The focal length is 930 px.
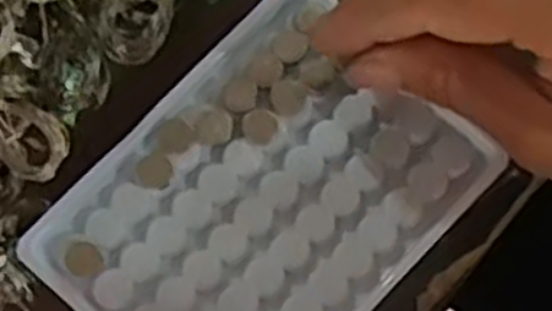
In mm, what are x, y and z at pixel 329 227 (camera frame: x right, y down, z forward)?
(17, 23, 292)

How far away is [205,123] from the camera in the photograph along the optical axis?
0.30 meters

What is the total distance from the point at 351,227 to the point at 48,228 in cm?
9.6

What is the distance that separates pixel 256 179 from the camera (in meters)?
0.30

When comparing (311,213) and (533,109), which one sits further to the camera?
(311,213)

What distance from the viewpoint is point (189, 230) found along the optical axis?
0.29 m

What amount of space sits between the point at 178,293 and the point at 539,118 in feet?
0.39

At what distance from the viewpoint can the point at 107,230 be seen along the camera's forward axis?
29.4cm

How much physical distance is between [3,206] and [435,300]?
14.5 cm

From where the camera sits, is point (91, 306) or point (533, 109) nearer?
point (533, 109)

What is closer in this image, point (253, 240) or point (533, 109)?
point (533, 109)

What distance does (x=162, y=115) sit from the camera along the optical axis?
1.007 feet

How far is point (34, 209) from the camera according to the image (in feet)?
1.02

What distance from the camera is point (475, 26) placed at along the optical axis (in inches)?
9.33

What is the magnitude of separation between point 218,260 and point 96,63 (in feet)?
0.24

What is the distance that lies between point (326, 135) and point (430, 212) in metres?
0.04

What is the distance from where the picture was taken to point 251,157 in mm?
299

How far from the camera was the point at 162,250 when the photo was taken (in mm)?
292

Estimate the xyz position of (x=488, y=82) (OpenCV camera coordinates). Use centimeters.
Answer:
(5.8, -2.0, 25.5)

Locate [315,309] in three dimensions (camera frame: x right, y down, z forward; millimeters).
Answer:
(12, 47, 285)

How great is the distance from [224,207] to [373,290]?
54mm
